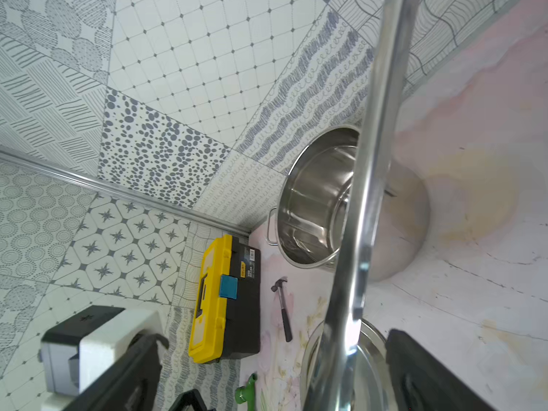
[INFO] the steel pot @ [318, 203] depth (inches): 24.7
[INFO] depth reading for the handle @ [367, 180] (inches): 3.3
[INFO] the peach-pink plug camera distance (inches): Peach-pink plug not found.
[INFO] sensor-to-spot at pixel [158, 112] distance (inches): 25.6
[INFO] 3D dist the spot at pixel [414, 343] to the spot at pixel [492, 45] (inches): 23.1
